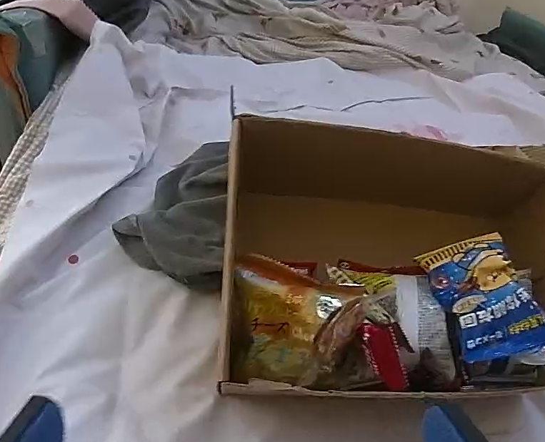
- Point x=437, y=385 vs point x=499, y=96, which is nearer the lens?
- point x=437, y=385
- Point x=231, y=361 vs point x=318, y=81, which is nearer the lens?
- point x=231, y=361
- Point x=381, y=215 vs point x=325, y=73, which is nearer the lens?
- point x=381, y=215
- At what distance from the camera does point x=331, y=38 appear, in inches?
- 37.7 inches
